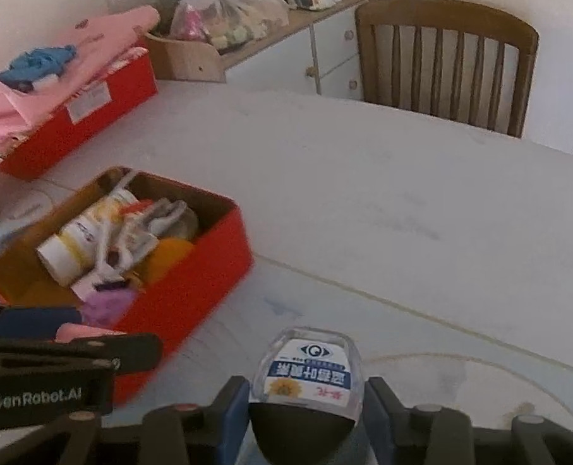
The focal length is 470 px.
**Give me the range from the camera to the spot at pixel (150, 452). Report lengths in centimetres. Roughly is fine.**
7

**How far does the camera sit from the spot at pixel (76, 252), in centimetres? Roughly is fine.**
39

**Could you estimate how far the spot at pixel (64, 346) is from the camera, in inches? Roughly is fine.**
6

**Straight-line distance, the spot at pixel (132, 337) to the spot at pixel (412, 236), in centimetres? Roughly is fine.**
28

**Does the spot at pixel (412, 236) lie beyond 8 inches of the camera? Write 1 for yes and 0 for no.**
1

